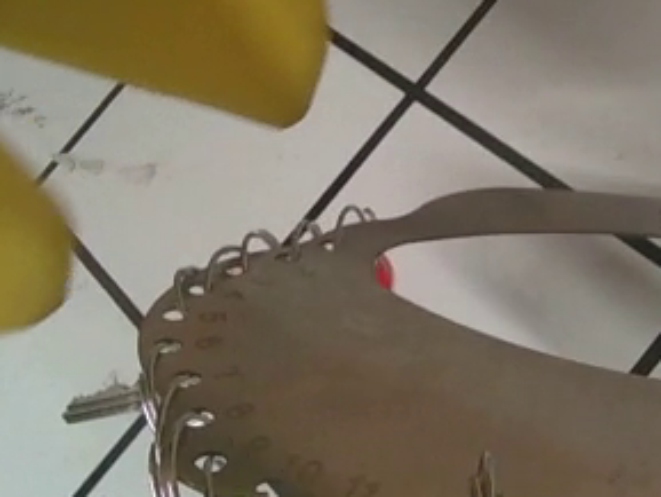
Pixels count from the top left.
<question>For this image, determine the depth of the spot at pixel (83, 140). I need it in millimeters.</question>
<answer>313 mm</answer>
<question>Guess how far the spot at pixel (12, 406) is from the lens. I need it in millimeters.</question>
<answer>284 mm</answer>
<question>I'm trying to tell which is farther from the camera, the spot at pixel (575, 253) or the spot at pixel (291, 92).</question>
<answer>the spot at pixel (575, 253)</answer>
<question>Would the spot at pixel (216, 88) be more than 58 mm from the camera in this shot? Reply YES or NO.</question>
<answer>YES</answer>
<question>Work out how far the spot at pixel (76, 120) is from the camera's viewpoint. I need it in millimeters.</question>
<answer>319 mm</answer>
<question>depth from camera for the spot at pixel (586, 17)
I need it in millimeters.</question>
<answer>232 mm</answer>
